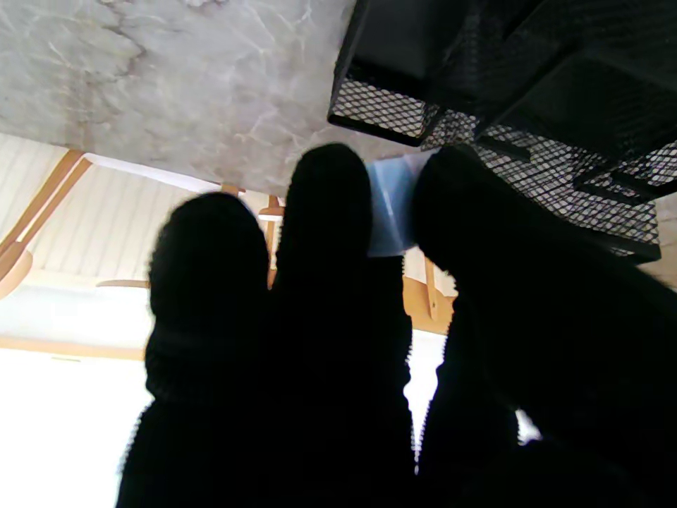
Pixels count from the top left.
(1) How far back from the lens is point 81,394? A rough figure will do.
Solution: 293 mm
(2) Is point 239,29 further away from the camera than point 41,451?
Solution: no
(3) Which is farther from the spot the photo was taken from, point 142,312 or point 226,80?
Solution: point 142,312
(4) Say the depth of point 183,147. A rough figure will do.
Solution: 331 mm
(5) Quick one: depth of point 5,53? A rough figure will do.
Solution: 245 mm
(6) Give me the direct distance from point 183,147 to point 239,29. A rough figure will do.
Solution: 155 mm
